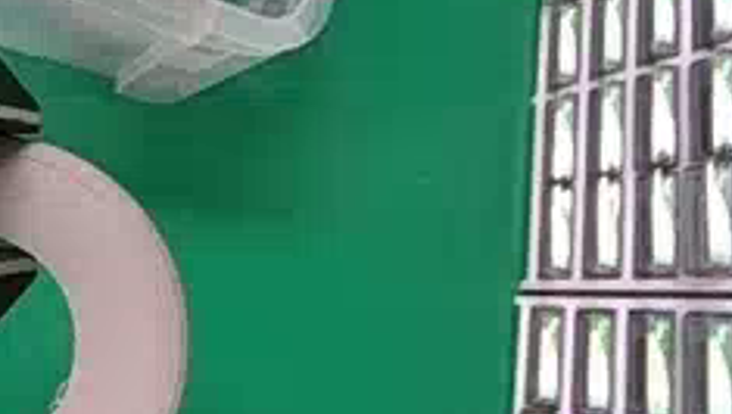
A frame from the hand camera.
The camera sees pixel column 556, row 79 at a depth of 23 inches.
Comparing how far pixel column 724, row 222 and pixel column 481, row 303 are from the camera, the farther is pixel column 481, row 303.
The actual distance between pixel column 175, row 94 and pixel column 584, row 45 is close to 14 inches.
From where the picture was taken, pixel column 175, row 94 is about 15 inches away.
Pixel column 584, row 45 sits 22 inches from the camera.
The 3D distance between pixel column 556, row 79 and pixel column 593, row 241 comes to 6 inches.
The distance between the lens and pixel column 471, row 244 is 21 inches.
